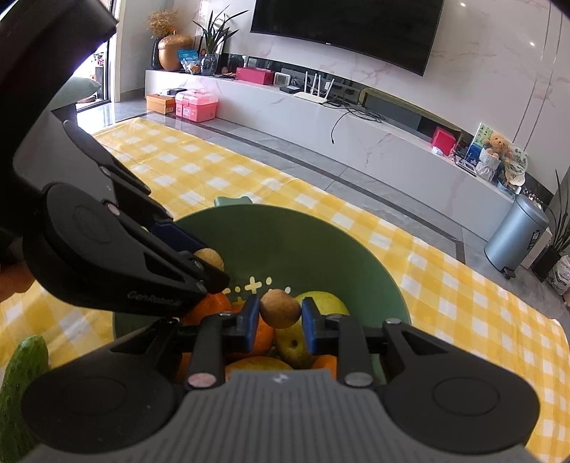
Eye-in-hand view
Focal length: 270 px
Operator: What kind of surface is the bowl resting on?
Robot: A table with a yellow and white checked cloth
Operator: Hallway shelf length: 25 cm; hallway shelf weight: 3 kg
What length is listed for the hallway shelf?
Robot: 25 cm
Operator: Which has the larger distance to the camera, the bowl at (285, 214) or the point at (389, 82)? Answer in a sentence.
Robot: The point at (389, 82) is deeper.
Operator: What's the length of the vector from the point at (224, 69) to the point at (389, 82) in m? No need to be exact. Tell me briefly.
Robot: Estimated: 1.2 m.
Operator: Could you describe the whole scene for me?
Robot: In the foreground, a black gripper holds a small brown round object above a green bowl containing orange and yellow-green round items, all on a yellow checked tablecloth. Behind the table, a long white counter runs along the wall beneath a large dark screen, with plants, a vase and pink boxes at one end. A gray cylindrical bin stands on the tiled floor to the right.
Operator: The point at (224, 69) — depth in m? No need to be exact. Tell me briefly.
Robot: Around 1.8 m.
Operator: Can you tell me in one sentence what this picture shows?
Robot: A black gripper holds a small brown round object over a dark green bowl of colorful round items on a table in a bright room.
